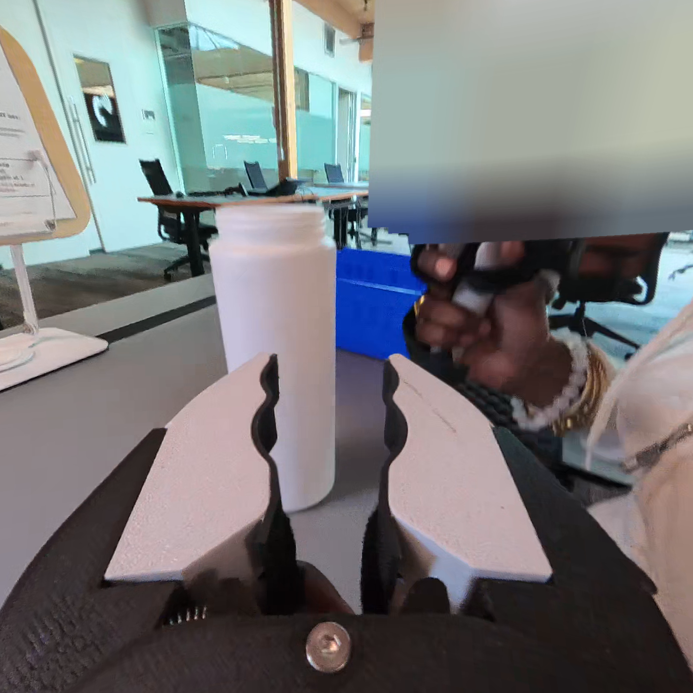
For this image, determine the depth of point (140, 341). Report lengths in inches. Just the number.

21.8

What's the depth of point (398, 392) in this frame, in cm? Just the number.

10.4

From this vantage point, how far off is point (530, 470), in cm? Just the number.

7.9

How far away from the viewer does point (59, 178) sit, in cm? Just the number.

49.9

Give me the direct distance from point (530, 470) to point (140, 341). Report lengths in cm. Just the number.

58.7

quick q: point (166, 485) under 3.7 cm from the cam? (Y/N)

N

